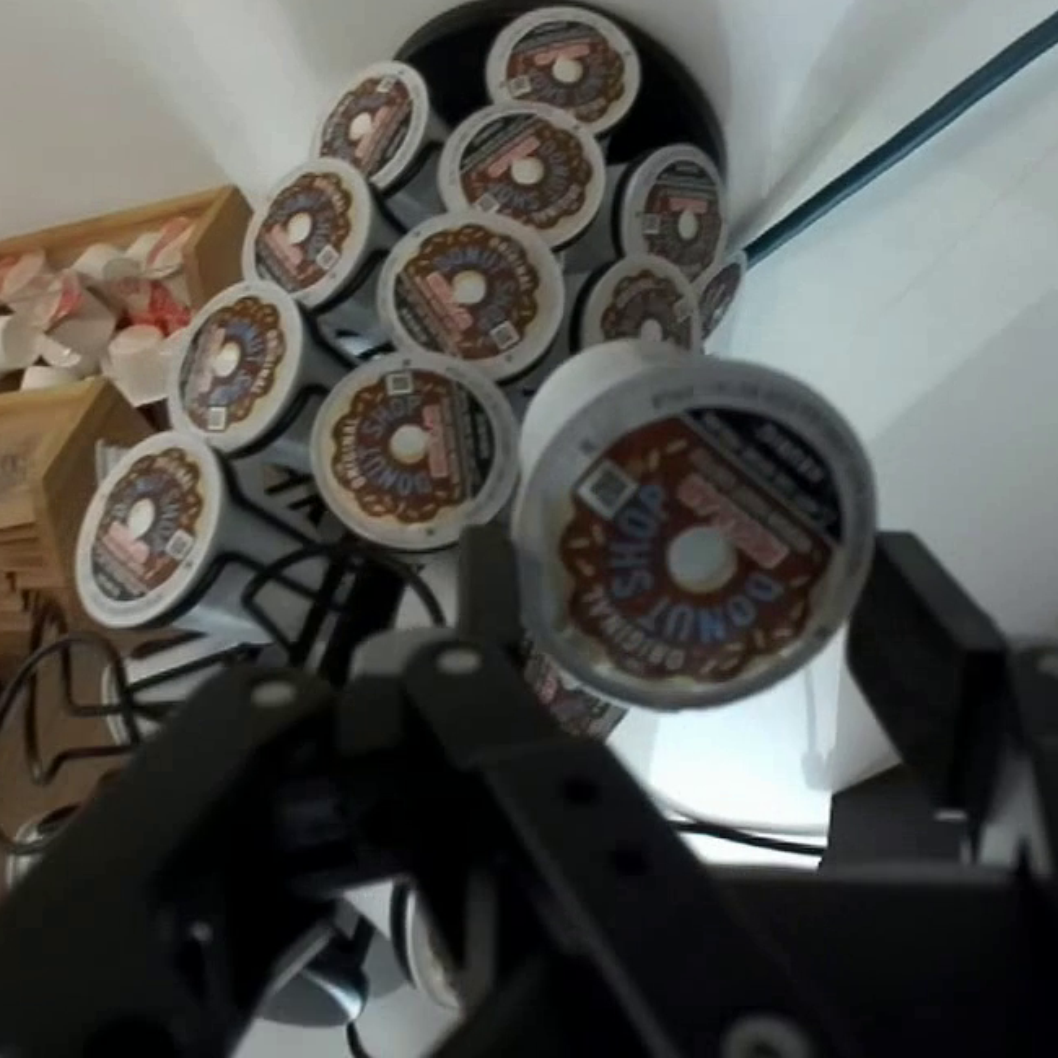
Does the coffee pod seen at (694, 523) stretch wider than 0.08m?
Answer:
no
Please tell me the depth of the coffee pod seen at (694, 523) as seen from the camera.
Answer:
15.6cm
